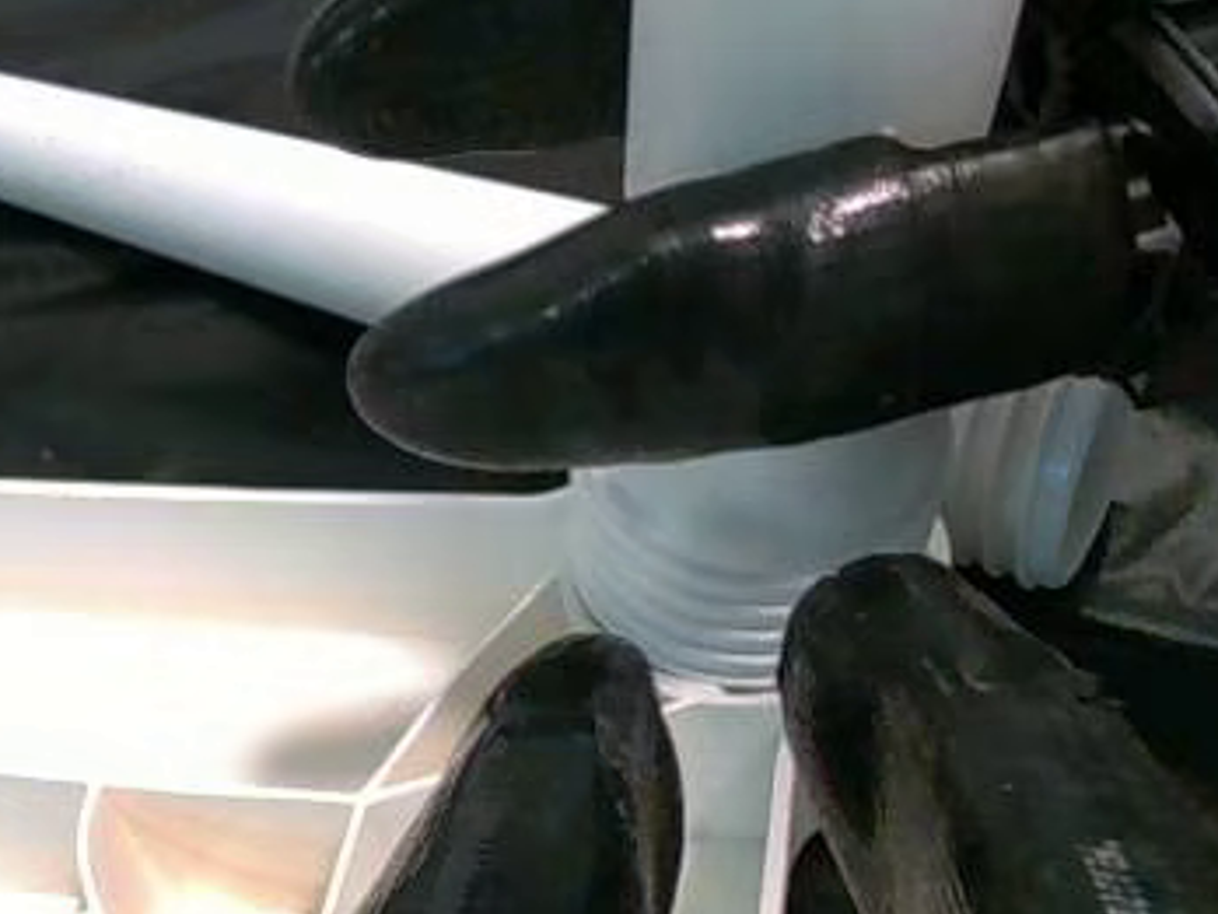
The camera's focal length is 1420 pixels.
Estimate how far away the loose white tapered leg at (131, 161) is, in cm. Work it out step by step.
Physical span ~ 3.0 cm
Endpoints: (114, 239), (144, 105)
Span in pixels = sqrt((144 - 114)**2 + (239 - 105)**2) = 137 px
Distance = focal length * physical span / span in pixels = 1420 * 3.0 / 137 = 31.1 cm
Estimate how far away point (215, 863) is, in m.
0.191
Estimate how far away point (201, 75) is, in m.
0.355
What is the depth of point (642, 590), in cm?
18.2
